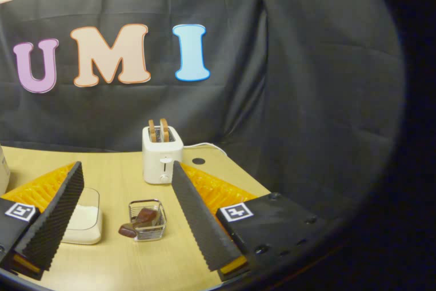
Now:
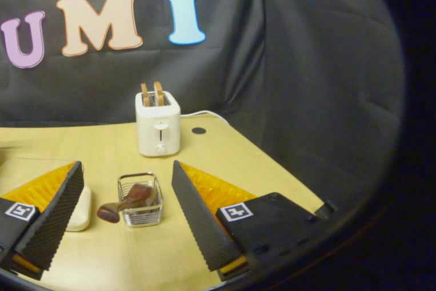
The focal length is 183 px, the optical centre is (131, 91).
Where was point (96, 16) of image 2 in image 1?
[108, 49]
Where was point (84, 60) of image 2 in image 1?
[95, 91]
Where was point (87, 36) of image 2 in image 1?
[99, 69]
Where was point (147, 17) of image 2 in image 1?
[156, 52]
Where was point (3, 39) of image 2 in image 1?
[15, 61]
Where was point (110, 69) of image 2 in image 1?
[119, 101]
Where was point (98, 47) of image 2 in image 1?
[109, 80]
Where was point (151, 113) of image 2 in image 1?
[157, 148]
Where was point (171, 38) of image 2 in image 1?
[178, 74]
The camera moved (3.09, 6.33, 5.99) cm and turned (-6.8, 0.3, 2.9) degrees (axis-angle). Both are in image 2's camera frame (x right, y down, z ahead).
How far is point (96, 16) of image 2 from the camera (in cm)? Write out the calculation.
In image 1: (108, 49)
Lens distortion: too large to triangulate
Depth ≈ 74.3 cm
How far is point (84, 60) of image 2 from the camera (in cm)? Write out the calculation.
In image 1: (95, 91)
Lens distortion: too large to triangulate
Depth ≈ 79.2 cm
